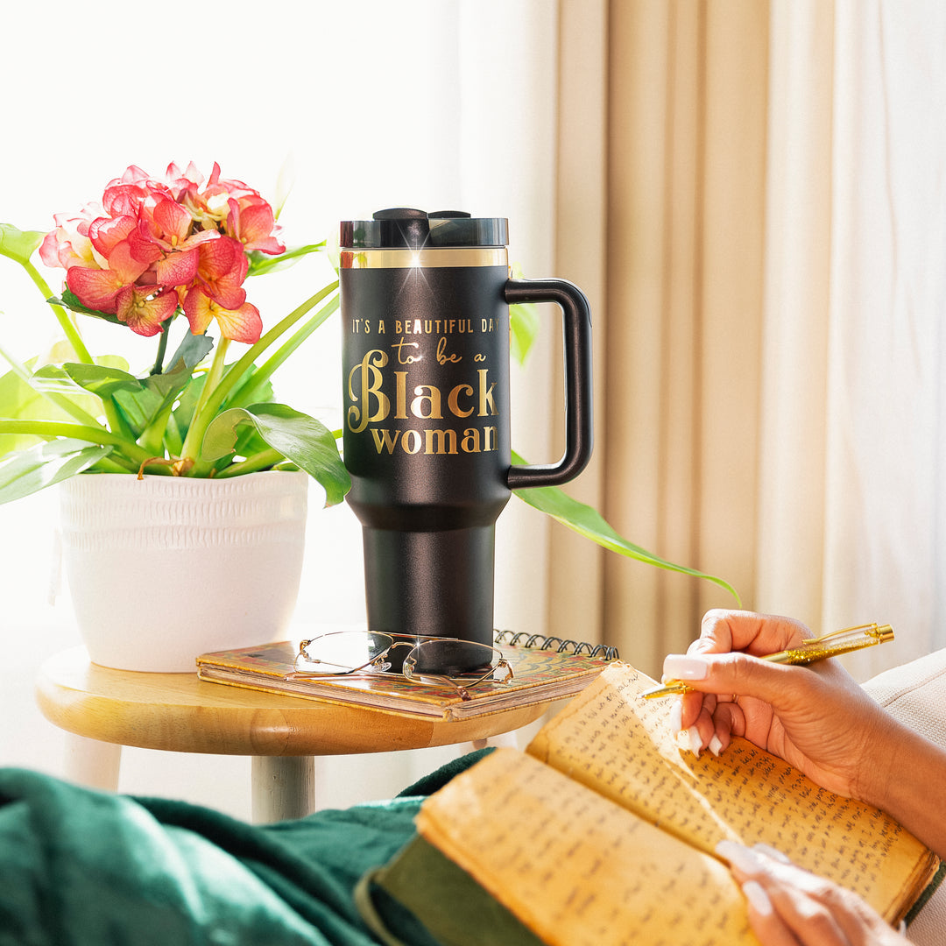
Q: Is the eyeglasses less than 0.7m away from where the picture was taken? Answer in JSON.
A: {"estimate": false}
Q: Tell me the distance between the white ceramic planter near (180, 564) and the spiral notebook near (421, 699). Answer in m. Roughly is fine. Answer in JSON.
A: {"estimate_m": 0.18}
Q: Find the distance between the handwritten page near (725, 792) and the camera. Answer in m. Roughly is fine. Answer in JSON.
A: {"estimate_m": 0.75}
